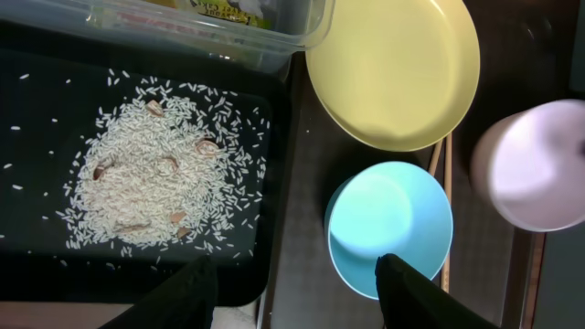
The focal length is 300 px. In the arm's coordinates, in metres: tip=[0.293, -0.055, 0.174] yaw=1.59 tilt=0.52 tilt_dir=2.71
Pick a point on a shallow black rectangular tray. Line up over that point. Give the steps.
Shallow black rectangular tray: pixel (39, 50)
Spot straight below the gripper: (244, 202)
Gap right in the picture ≈ -0.158 m
Gap up in the picture ≈ 0.119 m
Picture right, in the arm's axes = (cos(yaw), sin(yaw)) = (cos(1.59), sin(1.59)) = (-0.019, 1.000)
Picture up, in the arm's axes = (-sin(yaw), cos(yaw)) = (-1.000, -0.019)
Move = gap right · picture right + gap up · picture up = -0.158 · (-0.019, 1.000) + 0.119 · (-1.000, -0.019) = (-0.116, -0.160) m
Target = tip + move = (0.293, -0.055) + (-0.116, -0.160) = (0.177, -0.215) m
Length of the move = √((-0.116)² + (-0.160)²) = 0.198 m
Already lined up (within 0.02 m)? 0.198 ≥ 0.02, so no
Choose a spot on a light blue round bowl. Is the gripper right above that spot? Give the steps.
Light blue round bowl: pixel (388, 216)
Spot straight below the gripper: (244, 202)
Gap right in the picture ≈ 0.146 m
Gap up in the picture ≈ -0.016 m
Picture right, in the arm's axes = (cos(yaw), sin(yaw)) = (cos(1.59), sin(1.59)) = (-0.019, 1.000)
Picture up, in the arm's axes = (-sin(yaw), cos(yaw)) = (-1.000, -0.019)
Move = gap right · picture right + gap up · picture up = 0.146 · (-0.019, 1.000) + (-0.016) · (-1.000, -0.019) = (0.013, 0.146) m
Target = tip + move = (0.293, -0.055) + (0.013, 0.146) = (0.306, 0.091) m
Length of the move = √(0.013² + 0.146²) = 0.147 m
Lined up (within 0.02 m)? 0.147 ≥ 0.02, so no
